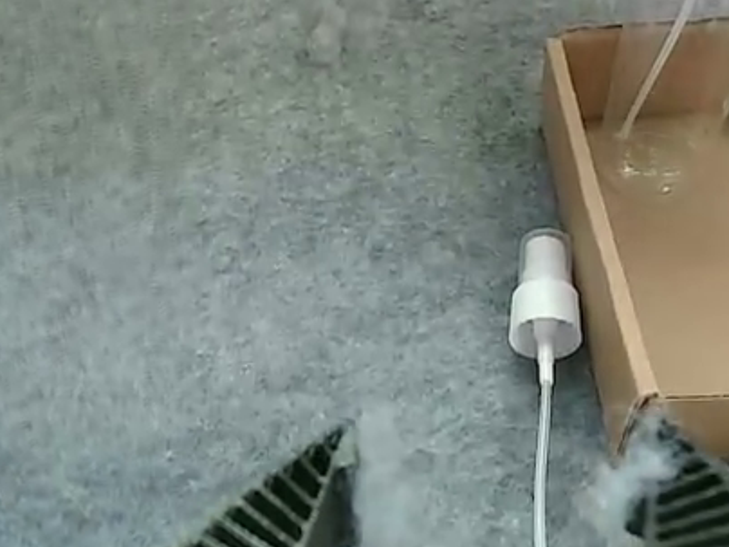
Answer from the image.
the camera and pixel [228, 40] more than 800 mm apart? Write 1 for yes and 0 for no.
0
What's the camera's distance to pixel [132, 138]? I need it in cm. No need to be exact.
Approximately 34 cm
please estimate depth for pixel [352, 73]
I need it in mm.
Approximately 354 mm
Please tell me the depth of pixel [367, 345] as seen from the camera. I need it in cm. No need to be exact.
Approximately 27 cm
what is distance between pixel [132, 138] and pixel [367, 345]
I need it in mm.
Approximately 141 mm
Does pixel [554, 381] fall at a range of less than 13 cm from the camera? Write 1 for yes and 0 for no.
0
